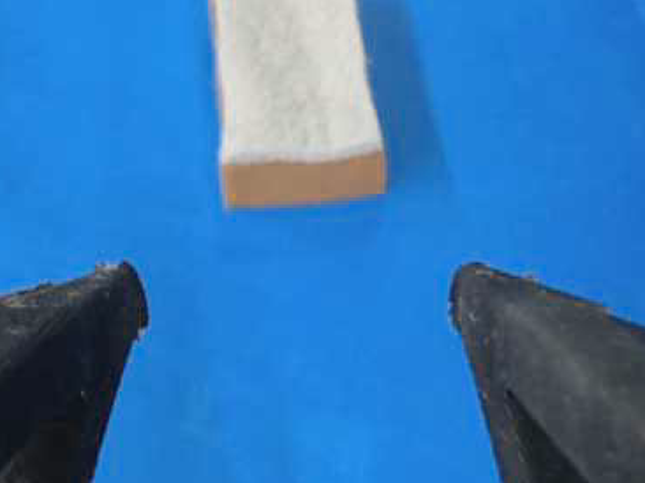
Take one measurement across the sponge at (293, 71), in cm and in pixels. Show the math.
Physical size ~ 5.3 cm
Endpoints: (218, 78), (365, 66)
Apparent size = sqrt((365 - 218)**2 + (78 - 66)**2) = 147 px
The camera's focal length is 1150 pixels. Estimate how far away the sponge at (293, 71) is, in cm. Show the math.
Depth = focal length * physical size / apparent size = 1150 * 5.3 / 147 = 41.5 cm
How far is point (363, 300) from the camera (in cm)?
37.9
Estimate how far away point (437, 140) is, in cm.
41.8
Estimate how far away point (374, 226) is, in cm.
39.6
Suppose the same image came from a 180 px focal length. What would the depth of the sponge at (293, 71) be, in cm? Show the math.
Depth = focal length * physical size / apparent size = 180 * 5.3 / 147 = 6.5 cm
